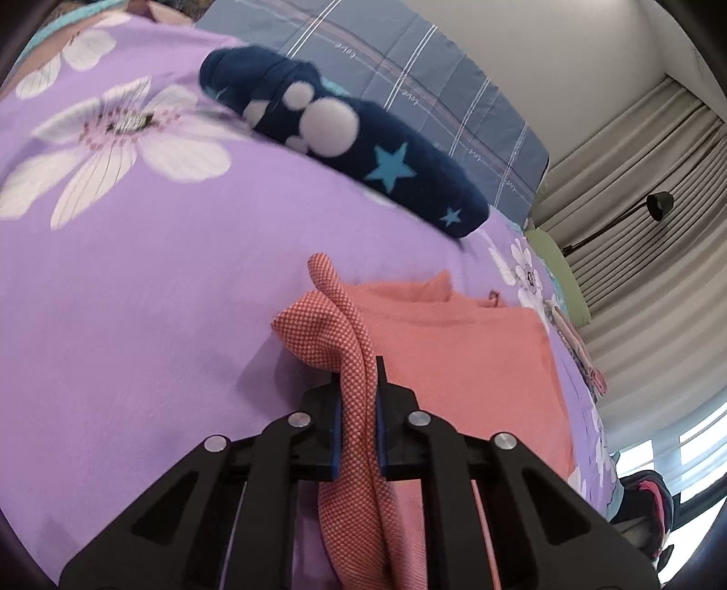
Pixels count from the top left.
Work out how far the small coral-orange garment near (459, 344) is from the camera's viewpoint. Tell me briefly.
About 20.7 centimeters.
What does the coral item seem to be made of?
It seems to be made of soft woven fabric.
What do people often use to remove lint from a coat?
A lint roller
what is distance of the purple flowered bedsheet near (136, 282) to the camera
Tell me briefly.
It's 9.7 centimeters away.
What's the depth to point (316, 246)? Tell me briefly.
Maybe 18.1 centimeters.
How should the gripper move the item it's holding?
Keep a firm pinch on its edge and move it slowly so it doesn't bunch up.
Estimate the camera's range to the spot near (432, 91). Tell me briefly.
Approximately 70.9 centimeters.
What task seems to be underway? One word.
Folding
